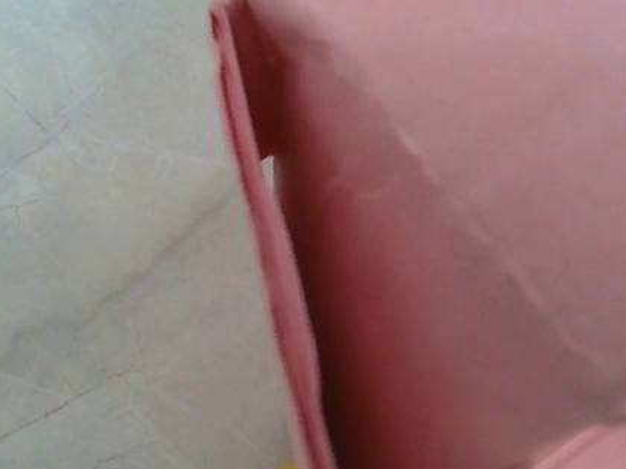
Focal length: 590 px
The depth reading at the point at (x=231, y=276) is 136 mm.
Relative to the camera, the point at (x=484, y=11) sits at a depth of 155 mm.
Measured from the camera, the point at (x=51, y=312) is 128 mm away.
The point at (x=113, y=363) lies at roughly 127 mm from the camera.
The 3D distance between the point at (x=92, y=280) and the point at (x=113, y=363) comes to 19 mm.
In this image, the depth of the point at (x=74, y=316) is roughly 129 mm.
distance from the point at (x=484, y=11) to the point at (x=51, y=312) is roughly 129 mm
